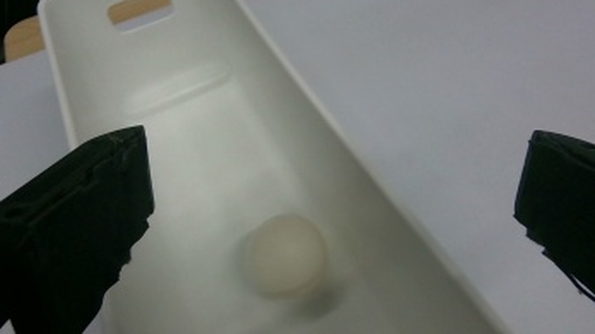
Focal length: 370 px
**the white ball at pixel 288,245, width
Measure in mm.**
44 mm

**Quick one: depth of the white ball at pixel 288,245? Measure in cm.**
21.0 cm

